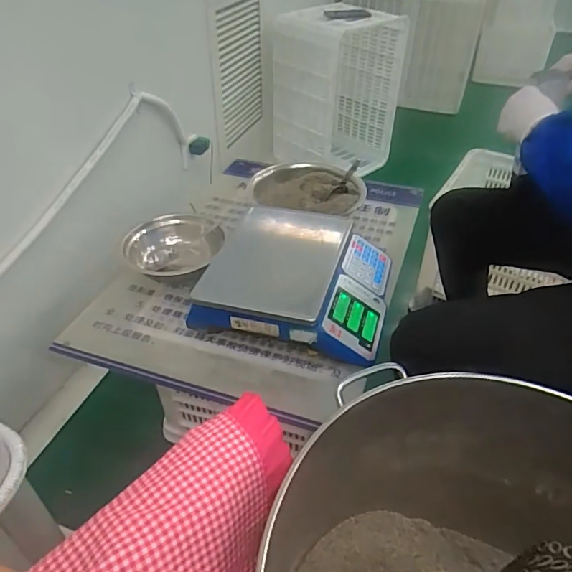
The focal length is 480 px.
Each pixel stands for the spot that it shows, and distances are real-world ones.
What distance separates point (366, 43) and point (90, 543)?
2.15m

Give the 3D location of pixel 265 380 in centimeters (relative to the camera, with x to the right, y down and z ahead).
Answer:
(-3.5, 15.8, 81.0)

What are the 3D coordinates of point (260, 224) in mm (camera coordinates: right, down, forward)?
(-53, -129, 1006)

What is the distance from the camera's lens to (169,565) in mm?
459

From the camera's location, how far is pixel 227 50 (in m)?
1.84

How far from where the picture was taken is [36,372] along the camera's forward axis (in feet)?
3.70

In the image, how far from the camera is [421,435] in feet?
2.20

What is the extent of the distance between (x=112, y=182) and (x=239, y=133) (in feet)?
3.29

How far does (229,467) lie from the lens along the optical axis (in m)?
0.53

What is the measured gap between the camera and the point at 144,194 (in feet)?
4.42

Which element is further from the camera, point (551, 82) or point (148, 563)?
point (551, 82)

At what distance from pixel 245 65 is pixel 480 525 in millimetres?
1763

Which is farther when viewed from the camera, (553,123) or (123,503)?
(553,123)

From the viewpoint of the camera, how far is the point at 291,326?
0.79m

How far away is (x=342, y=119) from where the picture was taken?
2370 millimetres

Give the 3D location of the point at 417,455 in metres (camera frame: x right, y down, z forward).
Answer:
(0.200, 0.258, 0.729)

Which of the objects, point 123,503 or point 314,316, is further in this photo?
point 314,316

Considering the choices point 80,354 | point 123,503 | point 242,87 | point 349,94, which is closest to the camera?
point 123,503

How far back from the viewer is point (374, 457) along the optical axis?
67.9 cm

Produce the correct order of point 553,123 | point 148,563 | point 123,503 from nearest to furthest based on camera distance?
point 148,563, point 123,503, point 553,123

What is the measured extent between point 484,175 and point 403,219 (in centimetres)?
53.6

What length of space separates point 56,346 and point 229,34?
54.47 inches

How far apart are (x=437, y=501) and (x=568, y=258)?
0.53m
